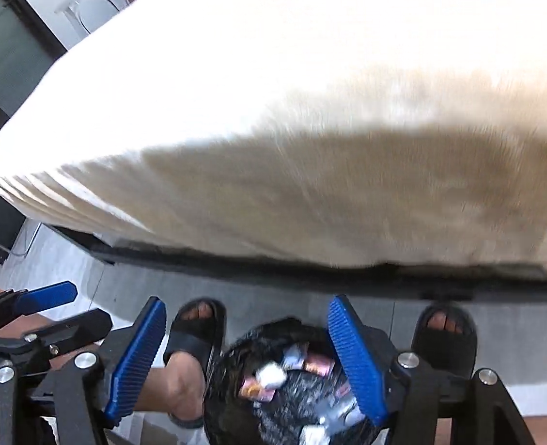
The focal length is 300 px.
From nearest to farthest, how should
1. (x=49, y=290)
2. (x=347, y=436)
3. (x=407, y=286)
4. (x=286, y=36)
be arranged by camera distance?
1. (x=286, y=36)
2. (x=49, y=290)
3. (x=347, y=436)
4. (x=407, y=286)

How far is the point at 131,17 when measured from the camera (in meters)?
0.386

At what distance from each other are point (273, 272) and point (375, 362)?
455 millimetres

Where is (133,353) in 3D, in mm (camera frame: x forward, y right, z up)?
(79, -43, -41)

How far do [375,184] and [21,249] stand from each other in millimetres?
1655

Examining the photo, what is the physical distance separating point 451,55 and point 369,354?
0.141 metres

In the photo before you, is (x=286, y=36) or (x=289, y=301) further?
(x=289, y=301)

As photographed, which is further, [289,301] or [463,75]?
[289,301]

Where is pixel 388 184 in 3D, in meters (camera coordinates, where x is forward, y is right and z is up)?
(0.164, 0.068, 0.022)

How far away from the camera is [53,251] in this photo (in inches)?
38.36

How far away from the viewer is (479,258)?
0.677ft

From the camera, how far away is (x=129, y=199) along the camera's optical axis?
0.814 feet

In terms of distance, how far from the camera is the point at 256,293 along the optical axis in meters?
0.610

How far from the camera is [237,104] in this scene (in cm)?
15.9

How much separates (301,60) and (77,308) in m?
0.950

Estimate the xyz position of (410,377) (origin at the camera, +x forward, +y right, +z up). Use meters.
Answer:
(0.070, 0.040, -0.043)

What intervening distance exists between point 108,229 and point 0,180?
0.253 m

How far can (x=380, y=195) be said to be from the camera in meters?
0.172

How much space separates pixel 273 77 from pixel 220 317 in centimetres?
53.7

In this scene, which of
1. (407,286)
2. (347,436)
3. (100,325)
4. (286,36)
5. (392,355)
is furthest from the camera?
(407,286)

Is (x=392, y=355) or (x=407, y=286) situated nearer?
(x=392, y=355)

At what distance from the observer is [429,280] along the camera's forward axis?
1.437ft

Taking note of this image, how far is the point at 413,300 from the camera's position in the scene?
0.494 m
